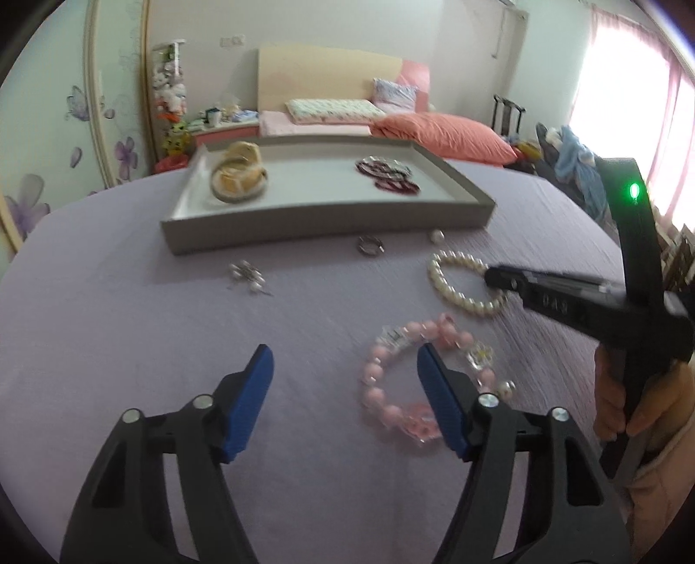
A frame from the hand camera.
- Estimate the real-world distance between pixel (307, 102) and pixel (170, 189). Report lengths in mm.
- 1786mm.
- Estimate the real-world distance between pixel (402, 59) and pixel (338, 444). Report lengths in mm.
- 2576mm.
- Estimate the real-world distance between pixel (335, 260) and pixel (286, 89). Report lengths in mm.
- 2059mm.
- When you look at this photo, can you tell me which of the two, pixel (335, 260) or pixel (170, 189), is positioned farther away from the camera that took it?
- Pixel (170, 189).
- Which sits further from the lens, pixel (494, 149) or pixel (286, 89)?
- Pixel (286, 89).
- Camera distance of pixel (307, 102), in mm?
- 1601mm.
